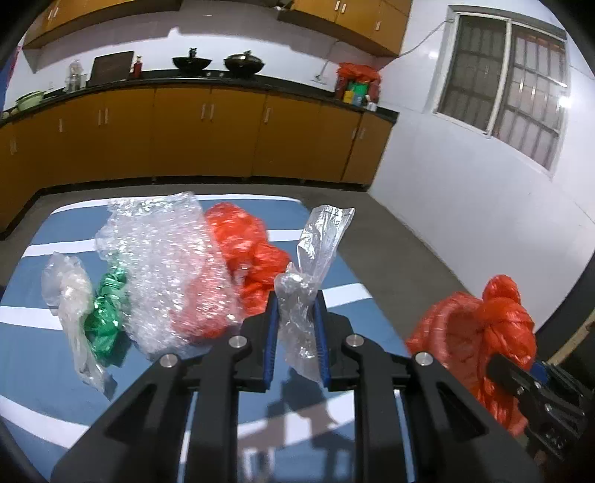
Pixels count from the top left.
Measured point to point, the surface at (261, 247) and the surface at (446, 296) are 131.2 cm apart.
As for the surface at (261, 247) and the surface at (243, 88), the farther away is the surface at (243, 88).
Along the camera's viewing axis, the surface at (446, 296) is 111.5 cm out.
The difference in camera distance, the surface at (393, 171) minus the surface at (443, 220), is 40.5 cm.
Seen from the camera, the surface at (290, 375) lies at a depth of 18.3 cm.
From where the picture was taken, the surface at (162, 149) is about 123.3 cm away.
